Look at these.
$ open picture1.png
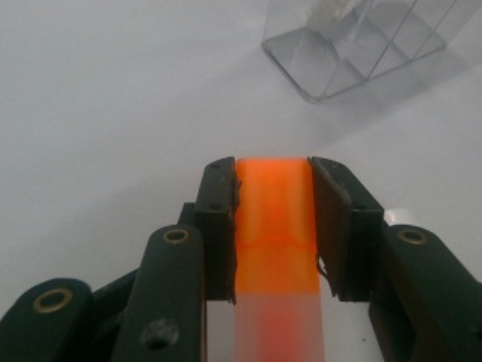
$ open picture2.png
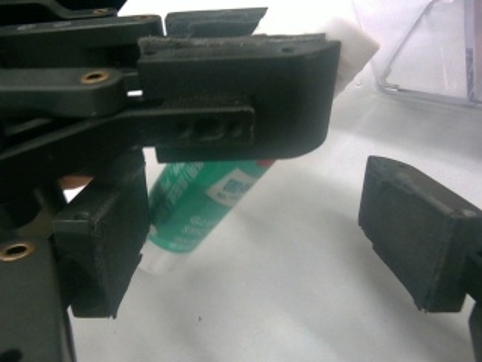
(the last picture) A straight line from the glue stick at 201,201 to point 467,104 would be 11.6cm long.
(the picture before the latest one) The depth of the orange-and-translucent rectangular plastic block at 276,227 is 8.8cm.
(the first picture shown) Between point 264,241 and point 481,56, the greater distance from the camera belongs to point 481,56.
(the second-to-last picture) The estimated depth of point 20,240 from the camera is 13.8cm.
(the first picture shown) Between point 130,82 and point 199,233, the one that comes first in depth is point 199,233.
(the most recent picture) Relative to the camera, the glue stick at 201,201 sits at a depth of 8.9cm.
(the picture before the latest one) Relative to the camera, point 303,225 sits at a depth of 8.9cm.
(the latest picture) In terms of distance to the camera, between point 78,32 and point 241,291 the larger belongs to point 241,291.
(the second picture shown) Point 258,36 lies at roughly 6.0cm from the camera.
